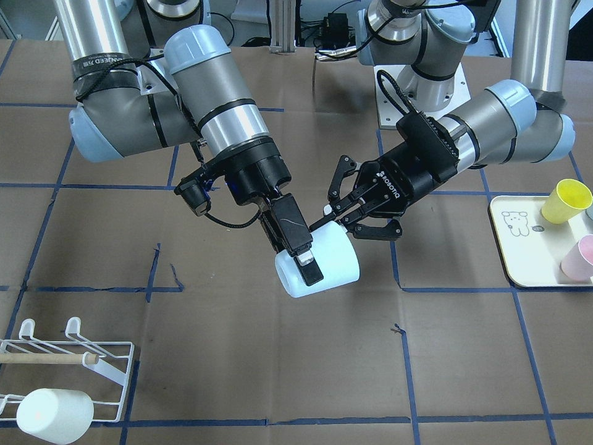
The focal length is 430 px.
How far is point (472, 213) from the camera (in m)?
0.968
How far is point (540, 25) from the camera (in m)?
0.619
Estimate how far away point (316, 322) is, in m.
0.826
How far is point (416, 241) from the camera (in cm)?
92.2
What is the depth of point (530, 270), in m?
0.899
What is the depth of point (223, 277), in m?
0.862
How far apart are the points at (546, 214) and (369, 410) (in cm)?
58.3
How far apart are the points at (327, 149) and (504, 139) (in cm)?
52.8
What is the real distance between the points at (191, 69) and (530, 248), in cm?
77.7
